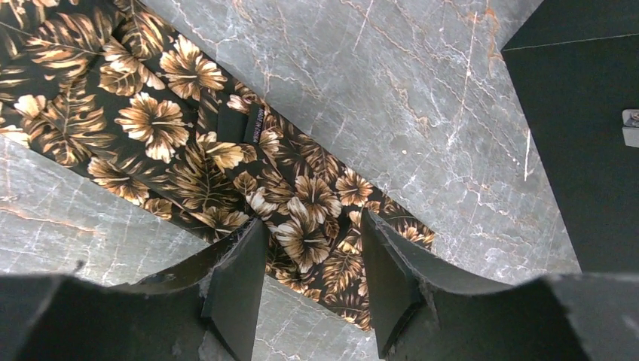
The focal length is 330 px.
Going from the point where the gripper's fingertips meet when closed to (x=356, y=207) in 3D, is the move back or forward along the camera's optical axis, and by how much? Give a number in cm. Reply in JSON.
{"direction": "forward", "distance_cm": 3.4}

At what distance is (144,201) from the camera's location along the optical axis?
13.1 centimetres

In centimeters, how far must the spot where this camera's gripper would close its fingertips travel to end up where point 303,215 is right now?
1.6

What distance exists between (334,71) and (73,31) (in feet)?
0.347

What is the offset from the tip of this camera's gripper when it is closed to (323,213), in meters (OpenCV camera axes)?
(0.005, 0.000, 0.022)

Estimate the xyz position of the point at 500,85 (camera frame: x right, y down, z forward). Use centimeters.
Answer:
(12.7, -6.7, 22.4)

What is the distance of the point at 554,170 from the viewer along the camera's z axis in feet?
0.880

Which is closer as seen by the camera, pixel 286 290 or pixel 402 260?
pixel 402 260

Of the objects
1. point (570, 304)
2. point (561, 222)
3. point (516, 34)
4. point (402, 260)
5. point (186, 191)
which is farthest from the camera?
point (561, 222)

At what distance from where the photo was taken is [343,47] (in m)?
0.163

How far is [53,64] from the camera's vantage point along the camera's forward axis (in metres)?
0.103

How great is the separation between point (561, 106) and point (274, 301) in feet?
0.734

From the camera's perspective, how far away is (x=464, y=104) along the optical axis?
21.2 cm

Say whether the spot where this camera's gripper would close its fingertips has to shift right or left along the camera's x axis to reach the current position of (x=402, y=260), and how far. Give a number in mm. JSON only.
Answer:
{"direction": "right", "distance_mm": 24}

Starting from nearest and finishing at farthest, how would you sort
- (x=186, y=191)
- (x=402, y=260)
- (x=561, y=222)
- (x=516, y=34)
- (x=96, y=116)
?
(x=402, y=260) < (x=96, y=116) < (x=186, y=191) < (x=516, y=34) < (x=561, y=222)

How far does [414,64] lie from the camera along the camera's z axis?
0.609 feet

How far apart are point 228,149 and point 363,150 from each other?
77mm

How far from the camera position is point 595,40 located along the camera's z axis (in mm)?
172

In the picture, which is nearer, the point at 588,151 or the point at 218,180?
the point at 218,180

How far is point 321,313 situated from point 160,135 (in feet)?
0.444

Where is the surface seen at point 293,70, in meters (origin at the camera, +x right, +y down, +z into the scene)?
(-0.011, -0.052, 0.153)

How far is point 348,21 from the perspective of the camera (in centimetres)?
16.1

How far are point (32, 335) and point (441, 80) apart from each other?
0.691ft

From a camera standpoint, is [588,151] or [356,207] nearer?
[356,207]

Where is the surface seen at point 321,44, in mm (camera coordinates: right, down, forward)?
(2, -66, 157)

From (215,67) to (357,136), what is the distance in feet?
0.266

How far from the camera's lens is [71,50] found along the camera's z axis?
0.105 meters
